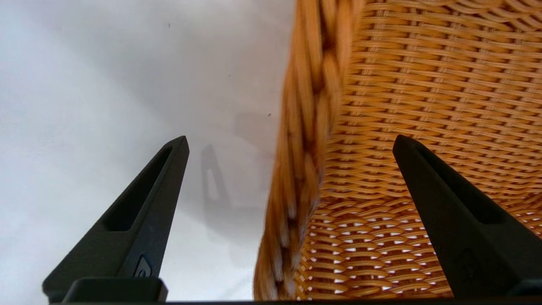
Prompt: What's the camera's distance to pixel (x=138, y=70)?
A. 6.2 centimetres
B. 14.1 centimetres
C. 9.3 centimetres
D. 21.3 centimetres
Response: B. 14.1 centimetres

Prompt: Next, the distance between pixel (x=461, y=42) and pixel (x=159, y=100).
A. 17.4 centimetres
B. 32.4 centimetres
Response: A. 17.4 centimetres

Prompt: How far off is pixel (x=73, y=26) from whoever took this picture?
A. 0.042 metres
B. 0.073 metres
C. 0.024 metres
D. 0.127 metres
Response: D. 0.127 metres

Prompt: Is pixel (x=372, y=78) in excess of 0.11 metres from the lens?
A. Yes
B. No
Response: A. Yes

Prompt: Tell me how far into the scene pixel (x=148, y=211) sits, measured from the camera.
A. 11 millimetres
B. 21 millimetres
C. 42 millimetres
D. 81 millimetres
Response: D. 81 millimetres

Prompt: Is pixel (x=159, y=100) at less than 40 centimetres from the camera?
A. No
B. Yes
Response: B. Yes

